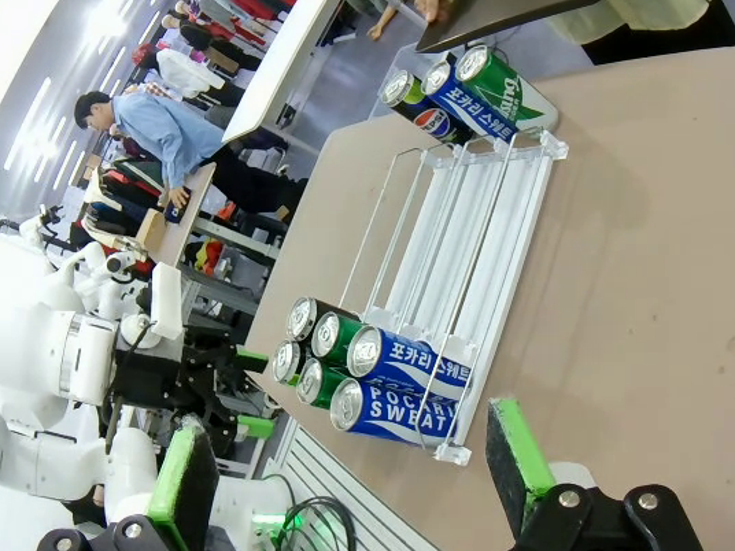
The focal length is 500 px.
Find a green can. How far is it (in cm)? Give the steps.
Location: (336, 331)
Opposite edges: (324, 362), (342, 316)
Apparent size = sqrt((342 - 324)^2 + (362 - 316)^2) = 49 px
True size ≈ 5.3 cm
Depth = focal length * true size / apparent size = 500 * 5.3 / 49 = 54.1 cm
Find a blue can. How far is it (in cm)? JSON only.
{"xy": [443, 88], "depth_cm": 55.5}
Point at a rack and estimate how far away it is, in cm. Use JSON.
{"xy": [443, 289], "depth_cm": 62.2}
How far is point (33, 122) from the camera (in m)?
3.529
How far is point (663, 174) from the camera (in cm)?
42.8
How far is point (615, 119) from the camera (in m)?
0.496
